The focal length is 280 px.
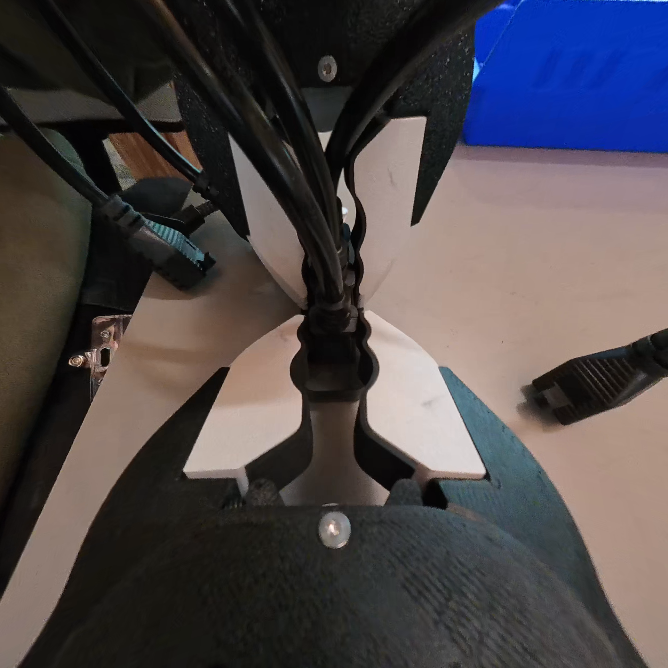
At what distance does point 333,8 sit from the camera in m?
0.076

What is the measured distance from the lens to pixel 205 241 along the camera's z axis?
0.228 meters

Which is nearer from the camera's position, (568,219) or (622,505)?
(622,505)

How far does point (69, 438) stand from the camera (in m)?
0.193

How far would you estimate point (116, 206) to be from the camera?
161 millimetres

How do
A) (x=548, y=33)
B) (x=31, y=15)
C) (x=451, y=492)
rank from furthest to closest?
(x=548, y=33)
(x=31, y=15)
(x=451, y=492)

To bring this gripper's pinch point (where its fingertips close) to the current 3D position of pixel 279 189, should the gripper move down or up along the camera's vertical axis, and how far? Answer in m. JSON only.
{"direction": "up", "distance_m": 0.028}

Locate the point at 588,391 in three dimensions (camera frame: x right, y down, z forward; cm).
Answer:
(12.7, 2.9, 14.0)

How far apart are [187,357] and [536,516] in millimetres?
186

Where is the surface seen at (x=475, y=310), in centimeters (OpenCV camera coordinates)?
(10.0, -1.7, 19.8)

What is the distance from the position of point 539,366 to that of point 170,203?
35.5cm

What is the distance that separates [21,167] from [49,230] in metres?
0.057

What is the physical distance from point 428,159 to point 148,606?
140 millimetres

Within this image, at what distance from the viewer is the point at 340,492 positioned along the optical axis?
0.146 m

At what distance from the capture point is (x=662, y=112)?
0.816 feet

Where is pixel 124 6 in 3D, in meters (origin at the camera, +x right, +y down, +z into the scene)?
(-0.095, -0.148, 0.126)

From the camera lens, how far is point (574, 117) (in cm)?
25.8

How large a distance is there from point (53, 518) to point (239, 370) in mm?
145

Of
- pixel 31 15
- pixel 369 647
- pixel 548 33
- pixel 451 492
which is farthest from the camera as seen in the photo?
pixel 548 33

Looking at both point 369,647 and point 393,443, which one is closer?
point 369,647

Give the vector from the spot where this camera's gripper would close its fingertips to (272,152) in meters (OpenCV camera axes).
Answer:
(-0.014, -0.033, -0.081)

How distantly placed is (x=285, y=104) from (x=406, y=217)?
7.1cm

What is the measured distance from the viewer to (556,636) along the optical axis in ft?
0.128

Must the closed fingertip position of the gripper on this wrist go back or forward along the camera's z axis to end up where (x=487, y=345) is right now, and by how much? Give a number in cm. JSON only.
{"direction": "forward", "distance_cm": 4.1}

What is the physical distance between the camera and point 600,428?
0.526 ft

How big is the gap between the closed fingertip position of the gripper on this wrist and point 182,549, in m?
0.110

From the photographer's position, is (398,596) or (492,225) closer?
(398,596)
